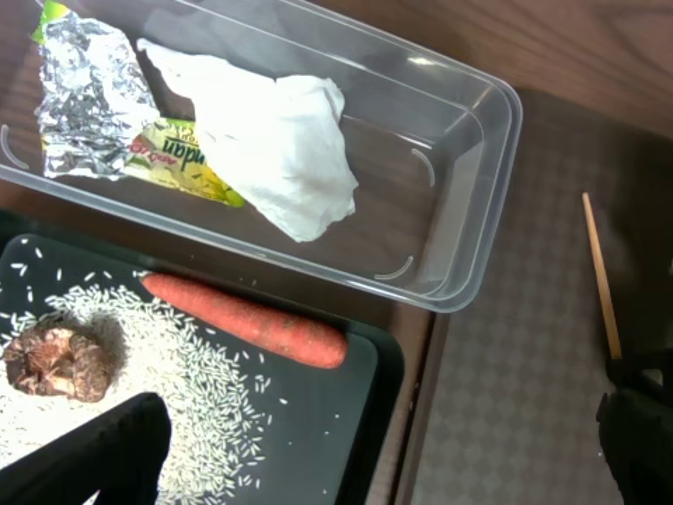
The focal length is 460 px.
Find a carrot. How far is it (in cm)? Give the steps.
Position in the image: (290, 335)
Edges: (145, 288), (345, 354)
Size in the image = √((345 - 145)² + (354 - 288)²) = 211 px
Real size ≈ 13.3 cm
Distance from the camera = focal length × real size / size in the image = 460 × 13.3 / 211 = 29.0 cm
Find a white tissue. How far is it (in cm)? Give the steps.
Position in the image: (272, 145)
Edges: (204, 153), (329, 78)
Size in the image = √((329 - 204)² + (153 - 78)²) = 146 px
Real size ≈ 9.4 cm
Distance from the camera = focal length × real size / size in the image = 460 × 9.4 / 146 = 29.6 cm
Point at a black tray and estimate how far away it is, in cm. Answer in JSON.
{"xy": [334, 415], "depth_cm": 30.7}
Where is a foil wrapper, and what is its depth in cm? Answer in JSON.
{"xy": [97, 110], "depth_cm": 28.2}
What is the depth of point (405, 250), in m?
0.330
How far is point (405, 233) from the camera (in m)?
0.332
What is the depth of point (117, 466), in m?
0.077
